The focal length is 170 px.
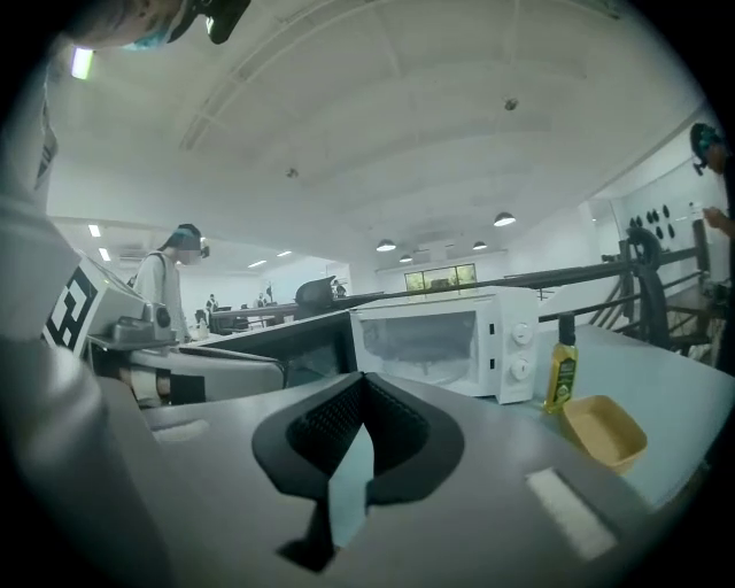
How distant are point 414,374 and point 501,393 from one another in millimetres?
218

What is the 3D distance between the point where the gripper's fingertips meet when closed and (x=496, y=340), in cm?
34.6

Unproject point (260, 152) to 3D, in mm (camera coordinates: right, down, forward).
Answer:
(-1698, -2229, 2119)

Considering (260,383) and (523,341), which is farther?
(523,341)

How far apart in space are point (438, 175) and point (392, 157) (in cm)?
114.2

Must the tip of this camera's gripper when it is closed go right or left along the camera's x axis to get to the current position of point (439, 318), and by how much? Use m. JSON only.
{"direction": "right", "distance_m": 0.273}

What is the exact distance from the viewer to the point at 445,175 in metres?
3.21

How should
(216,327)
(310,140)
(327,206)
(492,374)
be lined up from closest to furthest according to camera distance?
(492,374), (216,327), (310,140), (327,206)

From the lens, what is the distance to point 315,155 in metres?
2.52

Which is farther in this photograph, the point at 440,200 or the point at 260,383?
the point at 440,200

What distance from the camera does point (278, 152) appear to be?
2244mm

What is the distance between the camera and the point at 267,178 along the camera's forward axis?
104.43 inches

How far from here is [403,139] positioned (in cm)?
240.1

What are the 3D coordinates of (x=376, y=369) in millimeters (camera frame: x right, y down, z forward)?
(32, 235, 488)

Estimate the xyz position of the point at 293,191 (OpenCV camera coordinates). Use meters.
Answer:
(-1.481, -2.039, 3.168)

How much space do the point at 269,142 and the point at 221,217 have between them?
72.48 inches

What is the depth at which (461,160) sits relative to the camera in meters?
2.74

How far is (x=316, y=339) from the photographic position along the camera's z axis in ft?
1.10

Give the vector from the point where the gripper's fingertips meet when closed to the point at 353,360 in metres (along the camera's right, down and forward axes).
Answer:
(-0.023, 0.120, 0.304)

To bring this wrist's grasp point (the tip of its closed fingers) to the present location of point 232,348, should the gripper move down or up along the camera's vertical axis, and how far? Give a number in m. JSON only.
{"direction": "down", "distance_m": 0.027}

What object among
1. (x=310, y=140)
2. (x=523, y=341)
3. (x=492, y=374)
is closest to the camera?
(x=523, y=341)

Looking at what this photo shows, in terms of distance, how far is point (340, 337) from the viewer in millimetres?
392

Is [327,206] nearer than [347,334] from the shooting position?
No

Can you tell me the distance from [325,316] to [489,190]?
16.438 ft

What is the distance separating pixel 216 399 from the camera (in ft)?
0.24

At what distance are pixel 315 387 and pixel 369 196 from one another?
14.505ft

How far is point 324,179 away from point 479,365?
3845mm
